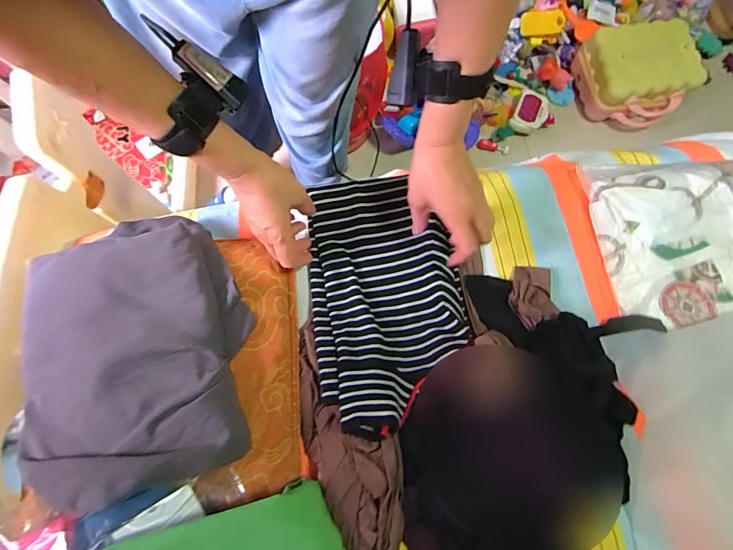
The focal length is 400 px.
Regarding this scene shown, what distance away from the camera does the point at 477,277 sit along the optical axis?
21.47 inches

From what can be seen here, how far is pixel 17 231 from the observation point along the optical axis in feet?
1.657

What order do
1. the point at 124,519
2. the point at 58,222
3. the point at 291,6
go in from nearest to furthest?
the point at 124,519, the point at 291,6, the point at 58,222

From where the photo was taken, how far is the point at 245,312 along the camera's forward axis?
0.474 m

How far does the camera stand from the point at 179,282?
0.449 meters

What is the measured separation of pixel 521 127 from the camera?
1.190 metres

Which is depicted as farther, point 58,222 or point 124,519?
point 58,222

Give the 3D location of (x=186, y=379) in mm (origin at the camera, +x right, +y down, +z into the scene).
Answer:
(-191, 111, 420)

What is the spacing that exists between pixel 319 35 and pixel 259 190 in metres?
0.248

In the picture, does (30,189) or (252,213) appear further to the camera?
(30,189)

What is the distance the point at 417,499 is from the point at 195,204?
3.255ft

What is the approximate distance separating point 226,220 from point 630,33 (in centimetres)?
134.7

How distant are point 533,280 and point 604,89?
0.949 meters

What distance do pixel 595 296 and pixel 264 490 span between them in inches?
19.19

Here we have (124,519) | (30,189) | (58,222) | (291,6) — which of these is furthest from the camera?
(58,222)

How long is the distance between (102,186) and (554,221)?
0.751 m

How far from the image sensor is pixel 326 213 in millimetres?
534

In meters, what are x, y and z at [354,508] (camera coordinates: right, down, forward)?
(-0.012, 0.251, 0.425)

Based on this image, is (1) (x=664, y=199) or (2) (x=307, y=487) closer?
(2) (x=307, y=487)

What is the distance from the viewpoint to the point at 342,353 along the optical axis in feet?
1.542

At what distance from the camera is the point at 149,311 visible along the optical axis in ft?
1.423

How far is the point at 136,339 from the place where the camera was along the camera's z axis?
16.55 inches

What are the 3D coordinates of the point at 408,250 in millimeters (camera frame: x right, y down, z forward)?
(57, -33, 532)
